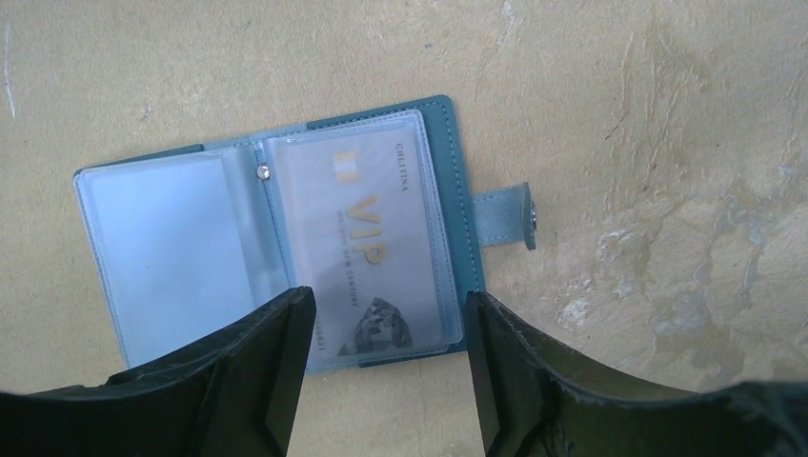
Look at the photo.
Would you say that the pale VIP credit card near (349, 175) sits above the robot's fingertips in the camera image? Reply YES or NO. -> YES
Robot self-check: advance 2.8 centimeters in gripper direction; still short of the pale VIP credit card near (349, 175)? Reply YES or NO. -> YES
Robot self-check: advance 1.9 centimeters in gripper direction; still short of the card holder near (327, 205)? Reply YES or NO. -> YES
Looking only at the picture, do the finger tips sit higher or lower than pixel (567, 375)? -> higher
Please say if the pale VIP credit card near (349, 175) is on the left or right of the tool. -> left
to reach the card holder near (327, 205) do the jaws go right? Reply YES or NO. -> NO
